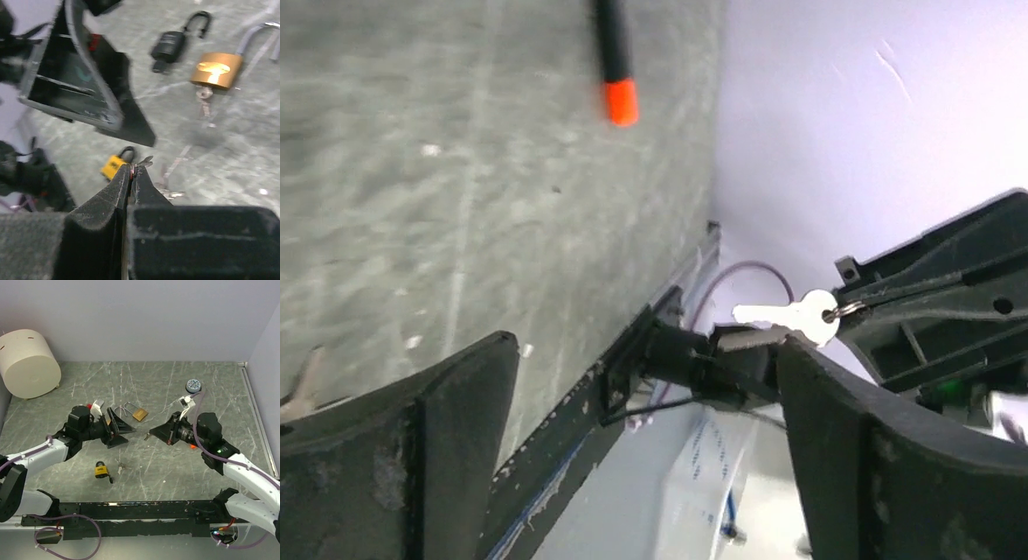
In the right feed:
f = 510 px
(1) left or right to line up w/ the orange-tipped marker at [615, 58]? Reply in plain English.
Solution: With respect to the fingers, the orange-tipped marker at [615, 58] is located on the left.
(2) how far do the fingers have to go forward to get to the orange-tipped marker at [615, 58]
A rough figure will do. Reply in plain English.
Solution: Looking down the gripper's axis, the fingertips are behind the orange-tipped marker at [615, 58] by 0.27m.
